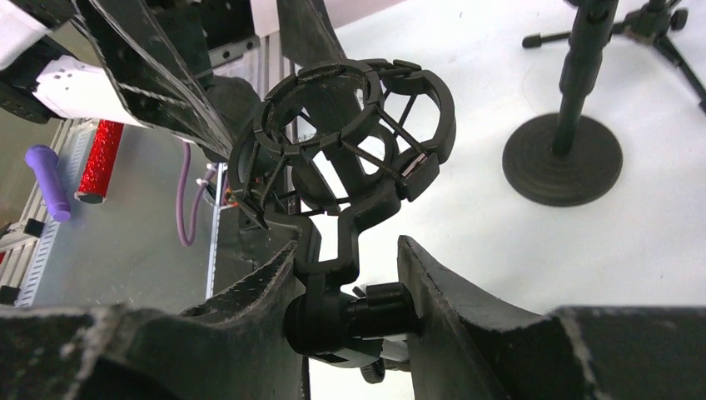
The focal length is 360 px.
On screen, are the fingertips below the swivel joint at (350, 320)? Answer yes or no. No.
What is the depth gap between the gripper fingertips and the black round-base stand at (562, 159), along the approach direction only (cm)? 18.0
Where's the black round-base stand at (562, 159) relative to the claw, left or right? right
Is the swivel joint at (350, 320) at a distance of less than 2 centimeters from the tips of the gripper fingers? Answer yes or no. No.
